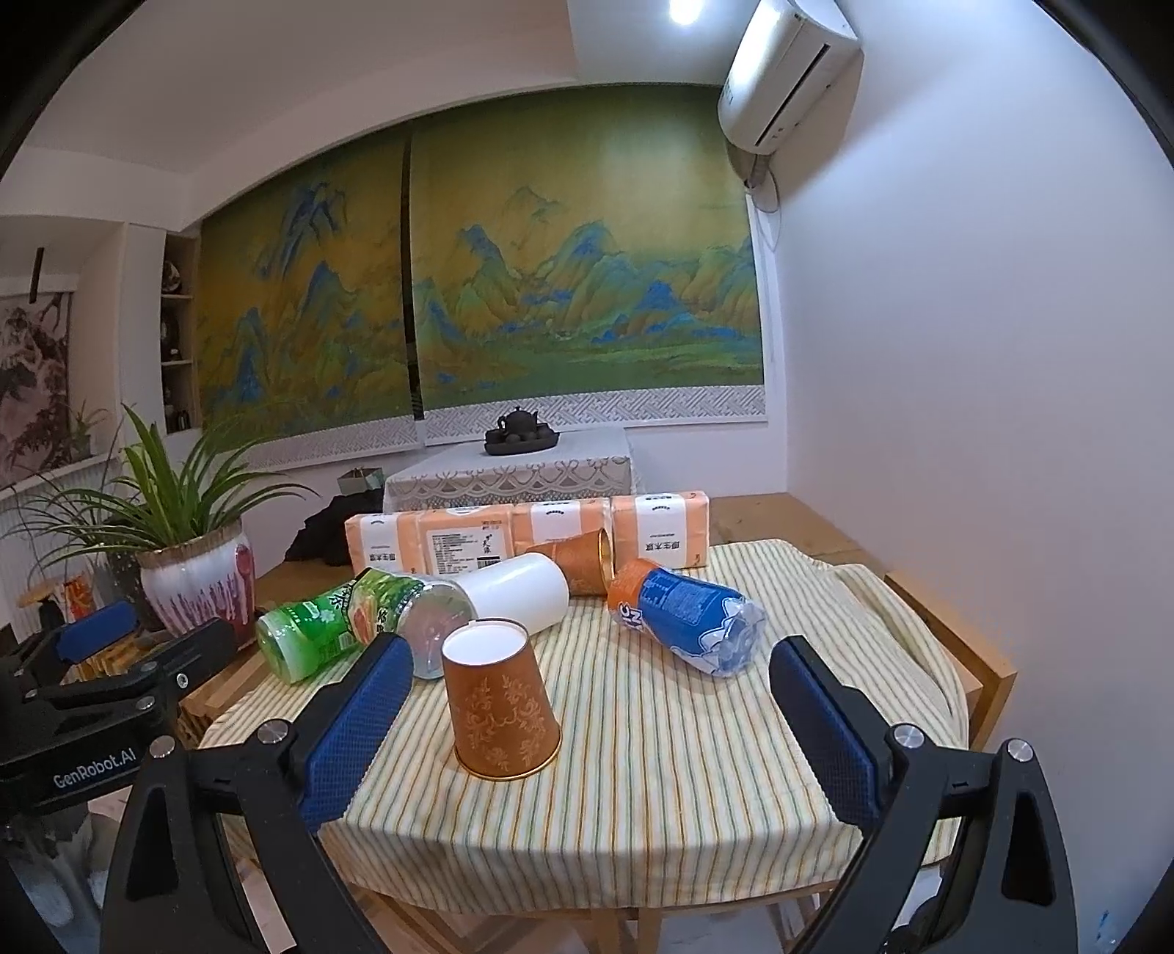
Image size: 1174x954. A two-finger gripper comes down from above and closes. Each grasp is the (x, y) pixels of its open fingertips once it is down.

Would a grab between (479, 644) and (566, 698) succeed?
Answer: Yes

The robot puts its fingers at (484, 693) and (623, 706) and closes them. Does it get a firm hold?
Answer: No

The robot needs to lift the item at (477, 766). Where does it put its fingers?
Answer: [[431, 699], [557, 674]]

